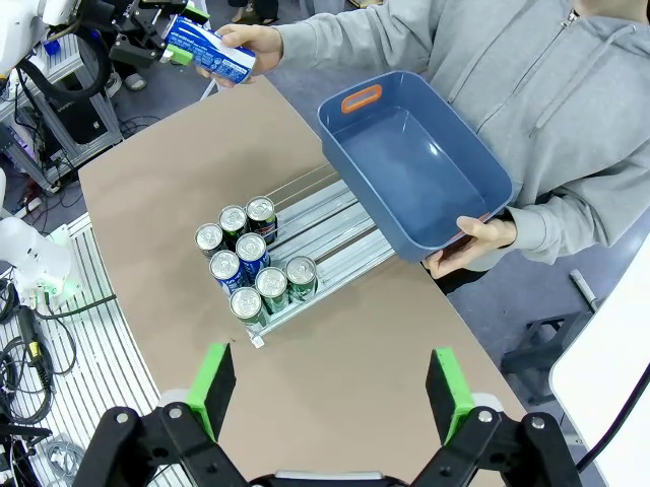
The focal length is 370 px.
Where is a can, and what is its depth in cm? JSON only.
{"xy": [271, 279], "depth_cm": 58.6}
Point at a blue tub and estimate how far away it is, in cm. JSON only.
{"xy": [416, 166], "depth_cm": 58.6}
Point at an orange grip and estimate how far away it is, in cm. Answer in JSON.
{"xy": [358, 100], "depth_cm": 56.0}
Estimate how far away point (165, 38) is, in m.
0.365
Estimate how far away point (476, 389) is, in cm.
65.9
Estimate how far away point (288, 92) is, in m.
2.077
